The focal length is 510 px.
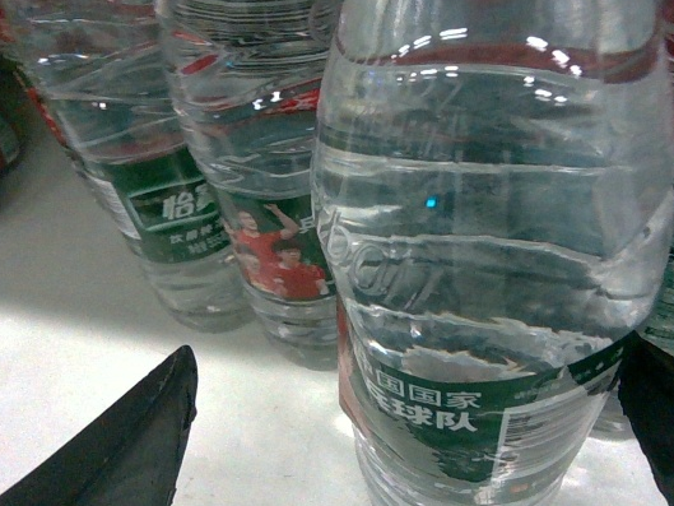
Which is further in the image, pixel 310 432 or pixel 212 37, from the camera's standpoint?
pixel 310 432

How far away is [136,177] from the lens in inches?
7.53

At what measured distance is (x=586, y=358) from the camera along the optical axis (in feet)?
0.262

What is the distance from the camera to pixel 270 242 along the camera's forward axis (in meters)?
0.177

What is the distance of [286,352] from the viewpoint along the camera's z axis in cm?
24.5

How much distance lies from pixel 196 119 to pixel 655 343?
0.157 metres

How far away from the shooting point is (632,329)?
8.5cm

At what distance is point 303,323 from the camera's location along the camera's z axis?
21.6 centimetres

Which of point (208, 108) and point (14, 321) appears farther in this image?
point (14, 321)

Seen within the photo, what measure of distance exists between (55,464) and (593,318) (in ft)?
0.264

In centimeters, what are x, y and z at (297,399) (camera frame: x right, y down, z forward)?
(-1.8, 6.8, 24.0)

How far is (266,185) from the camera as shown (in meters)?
0.159

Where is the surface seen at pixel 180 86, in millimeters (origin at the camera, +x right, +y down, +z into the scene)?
(-45, -48, 148)

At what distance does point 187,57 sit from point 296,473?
16.7cm

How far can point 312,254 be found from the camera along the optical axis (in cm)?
18.1

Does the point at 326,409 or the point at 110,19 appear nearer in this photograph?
the point at 110,19

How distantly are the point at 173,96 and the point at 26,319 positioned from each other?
0.206 m
